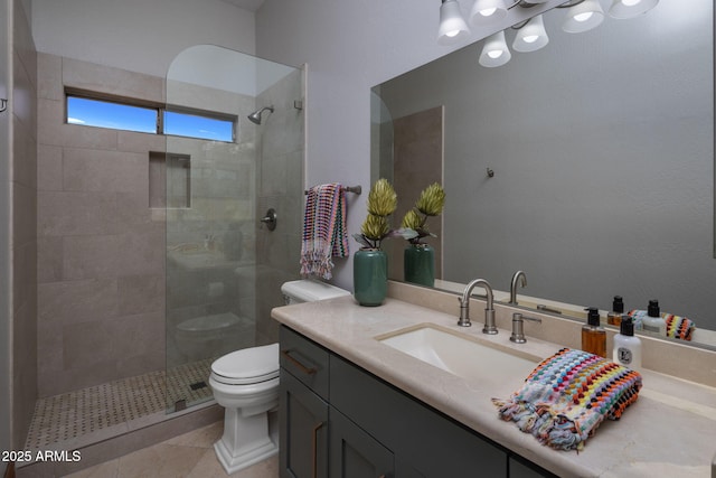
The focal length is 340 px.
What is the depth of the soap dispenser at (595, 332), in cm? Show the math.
Edge pixels: (594, 307), (594, 354)
Actual span ≈ 12.0 cm
Span in the image = 354 − 307 = 47 px
Depth = focal length × actual span / span in the image = 340 × 12.0 / 47 = 86.8 cm
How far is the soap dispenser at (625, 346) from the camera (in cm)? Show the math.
Edge pixels: (627, 315), (627, 367)
Actual span ≈ 12.3 cm
Span in the image = 367 − 315 = 52 px
Depth = focal length × actual span / span in the image = 340 × 12.3 / 52 = 80.4 cm
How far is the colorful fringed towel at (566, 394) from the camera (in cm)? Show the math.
Edge pixels: (492, 400), (642, 383)
Actual span ≈ 27.4 cm
Span in the image = √((642 − 492)² + (400 − 383)²) = 151 px
Depth = focal length × actual span / span in the image = 340 × 27.4 / 151 = 61.7 cm
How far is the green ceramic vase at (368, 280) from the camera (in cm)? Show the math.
Edge pixels: (370, 248), (370, 306)
Actual span ≈ 23.9 cm
Span in the image = 306 − 248 = 58 px
Depth = focal length × actual span / span in the image = 340 × 23.9 / 58 = 140.1 cm
